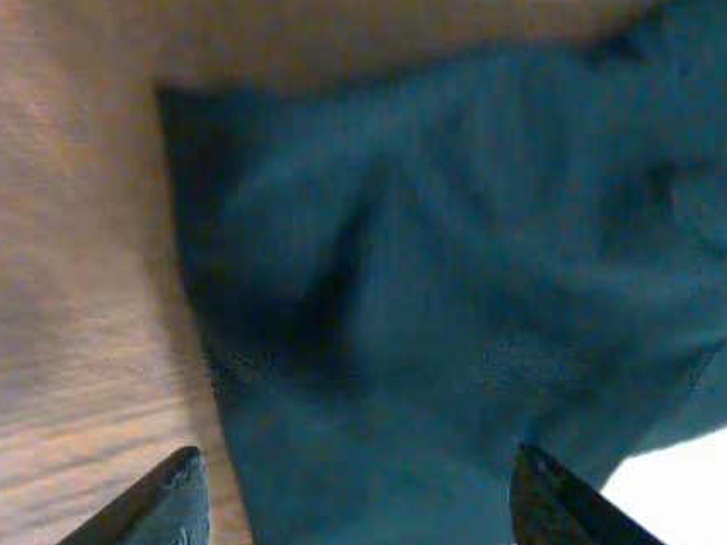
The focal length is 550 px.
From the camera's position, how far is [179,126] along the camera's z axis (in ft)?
0.357

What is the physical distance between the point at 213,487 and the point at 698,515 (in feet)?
0.711

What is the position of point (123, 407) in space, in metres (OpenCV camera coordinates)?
(-0.050, 0.028, 0.114)

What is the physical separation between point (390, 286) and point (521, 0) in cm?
8.1

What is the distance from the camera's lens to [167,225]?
0.112 m

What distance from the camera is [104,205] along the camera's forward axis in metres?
0.105

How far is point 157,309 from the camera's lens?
114mm

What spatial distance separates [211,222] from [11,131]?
38 mm

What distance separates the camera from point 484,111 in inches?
5.54

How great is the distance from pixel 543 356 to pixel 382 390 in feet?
0.187

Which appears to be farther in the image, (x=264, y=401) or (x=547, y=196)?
(x=547, y=196)

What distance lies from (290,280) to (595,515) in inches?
3.13

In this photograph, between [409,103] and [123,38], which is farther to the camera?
[409,103]

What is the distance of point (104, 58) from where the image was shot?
0.331ft

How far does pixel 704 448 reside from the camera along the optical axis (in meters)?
0.226

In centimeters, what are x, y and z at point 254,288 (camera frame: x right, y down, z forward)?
(-2.4, 0.4, 12.3)

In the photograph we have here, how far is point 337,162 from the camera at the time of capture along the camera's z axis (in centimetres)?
12.5

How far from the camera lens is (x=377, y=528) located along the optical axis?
15.1 centimetres

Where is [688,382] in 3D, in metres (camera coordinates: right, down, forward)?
(0.118, 0.040, 0.200)

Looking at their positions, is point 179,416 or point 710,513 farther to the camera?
point 710,513

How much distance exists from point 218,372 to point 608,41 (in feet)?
0.463

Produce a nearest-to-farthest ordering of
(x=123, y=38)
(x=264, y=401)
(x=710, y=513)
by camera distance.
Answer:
(x=123, y=38)
(x=264, y=401)
(x=710, y=513)

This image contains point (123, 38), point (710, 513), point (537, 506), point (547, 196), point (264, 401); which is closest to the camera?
point (537, 506)
